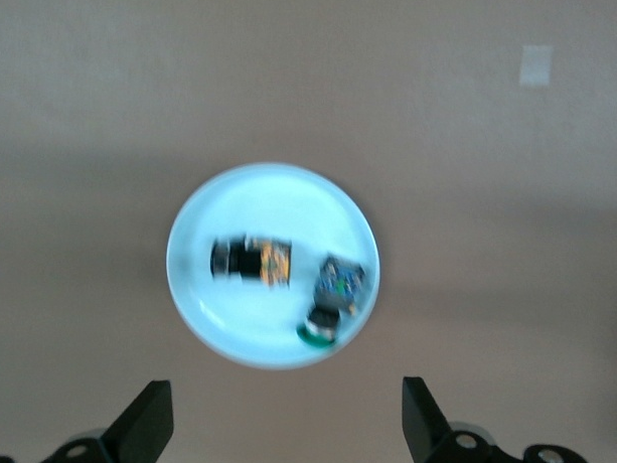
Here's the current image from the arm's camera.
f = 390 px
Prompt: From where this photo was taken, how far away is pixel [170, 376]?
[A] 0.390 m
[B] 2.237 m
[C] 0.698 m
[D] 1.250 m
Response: [A] 0.390 m

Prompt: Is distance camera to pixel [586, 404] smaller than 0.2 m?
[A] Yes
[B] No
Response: [B] No

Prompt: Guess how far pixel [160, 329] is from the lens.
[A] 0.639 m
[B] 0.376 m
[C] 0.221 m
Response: [B] 0.376 m

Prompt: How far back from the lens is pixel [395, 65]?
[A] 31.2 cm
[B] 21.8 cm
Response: [A] 31.2 cm

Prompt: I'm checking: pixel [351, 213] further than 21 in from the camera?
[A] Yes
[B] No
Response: [B] No

